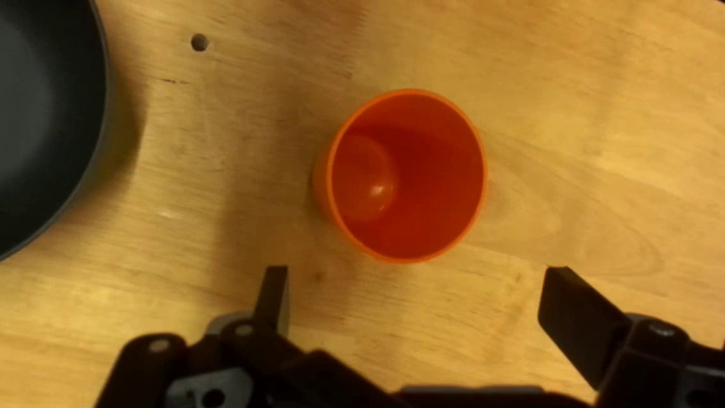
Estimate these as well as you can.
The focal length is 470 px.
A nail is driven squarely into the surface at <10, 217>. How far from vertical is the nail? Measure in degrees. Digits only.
63
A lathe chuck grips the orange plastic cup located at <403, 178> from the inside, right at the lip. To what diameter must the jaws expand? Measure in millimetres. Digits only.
71
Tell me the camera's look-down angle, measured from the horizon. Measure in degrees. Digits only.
73
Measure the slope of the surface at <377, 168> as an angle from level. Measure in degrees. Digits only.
1
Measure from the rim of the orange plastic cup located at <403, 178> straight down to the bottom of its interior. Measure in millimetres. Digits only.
89
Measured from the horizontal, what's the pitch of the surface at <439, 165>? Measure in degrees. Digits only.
85
